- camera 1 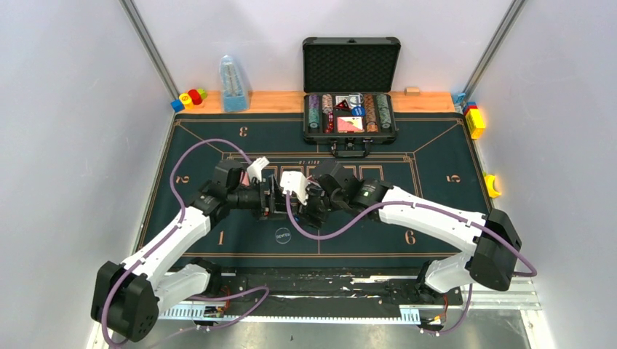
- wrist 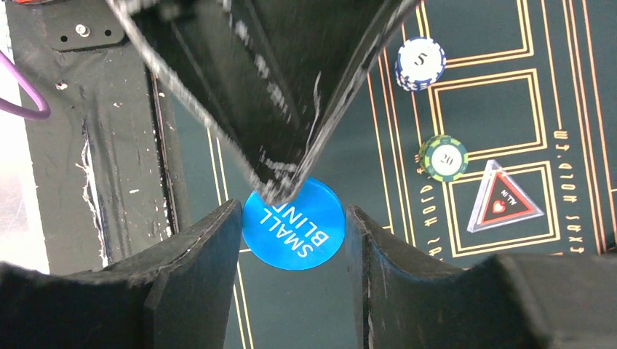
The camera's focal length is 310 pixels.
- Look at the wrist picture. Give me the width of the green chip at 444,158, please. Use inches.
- 1.7 inches
